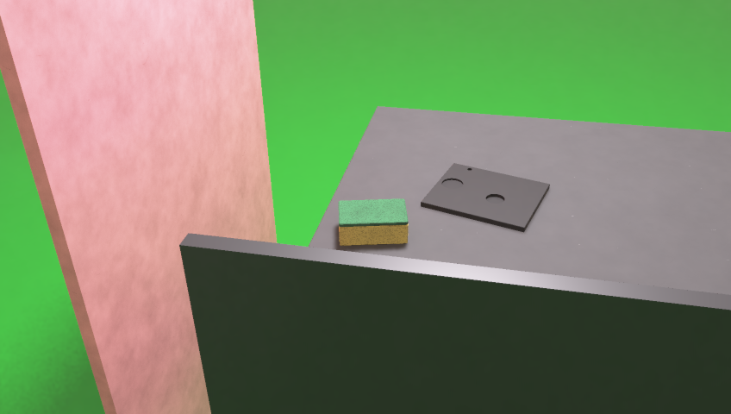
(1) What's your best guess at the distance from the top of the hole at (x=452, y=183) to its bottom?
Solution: 0.3 cm.
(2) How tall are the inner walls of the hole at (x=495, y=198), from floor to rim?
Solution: 0.6 cm.
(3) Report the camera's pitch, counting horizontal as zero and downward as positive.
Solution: 32°.
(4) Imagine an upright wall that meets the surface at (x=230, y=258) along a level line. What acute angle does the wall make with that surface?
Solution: 0°.
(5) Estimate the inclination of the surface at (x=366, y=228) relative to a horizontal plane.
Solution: 88°.
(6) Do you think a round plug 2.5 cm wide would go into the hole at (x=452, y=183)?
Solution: Yes.
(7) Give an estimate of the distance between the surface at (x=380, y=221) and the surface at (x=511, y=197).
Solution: 24.4 cm.
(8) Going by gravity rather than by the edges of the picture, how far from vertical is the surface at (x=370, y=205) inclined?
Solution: 90°.
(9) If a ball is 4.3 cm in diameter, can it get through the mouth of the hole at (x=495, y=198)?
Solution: No.
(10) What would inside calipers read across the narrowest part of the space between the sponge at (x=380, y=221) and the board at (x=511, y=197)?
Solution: 5.0 cm.
